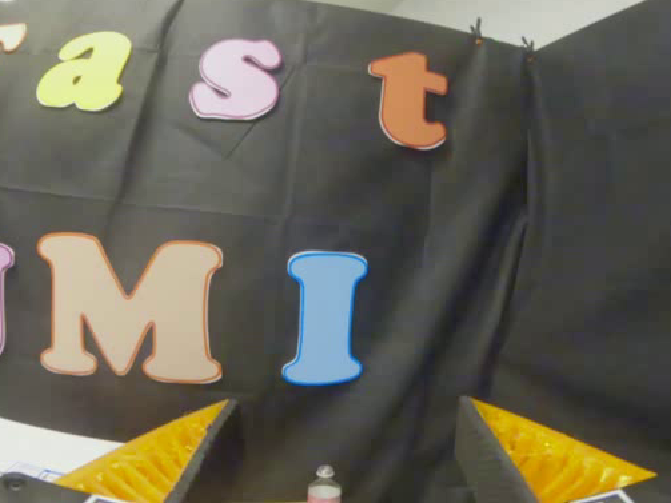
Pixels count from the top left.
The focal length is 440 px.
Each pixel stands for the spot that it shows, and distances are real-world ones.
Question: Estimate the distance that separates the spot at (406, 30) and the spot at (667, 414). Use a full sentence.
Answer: The actual distance between the spot at (406, 30) and the spot at (667, 414) is close to 1.139 meters.

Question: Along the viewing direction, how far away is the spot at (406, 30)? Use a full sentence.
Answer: The estimated depth of the spot at (406, 30) from the camera is 0.968 meters.

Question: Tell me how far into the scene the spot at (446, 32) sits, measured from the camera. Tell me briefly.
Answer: The spot at (446, 32) sits 0.986 meters from the camera.

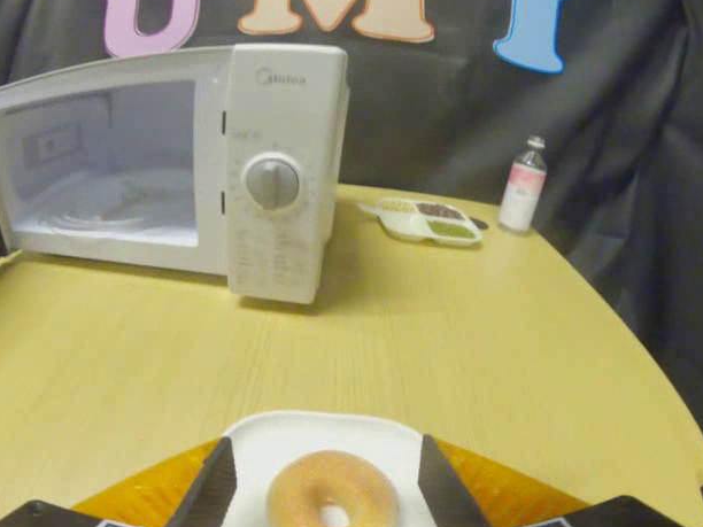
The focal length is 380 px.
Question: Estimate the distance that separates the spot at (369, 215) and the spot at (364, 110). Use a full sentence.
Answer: The actual distance between the spot at (369, 215) and the spot at (364, 110) is close to 0.252 meters.

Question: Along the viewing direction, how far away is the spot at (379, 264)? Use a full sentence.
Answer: The estimated depth of the spot at (379, 264) from the camera is 0.437 meters.

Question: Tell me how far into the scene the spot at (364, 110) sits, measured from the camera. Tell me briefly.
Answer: The spot at (364, 110) sits 0.645 meters from the camera.

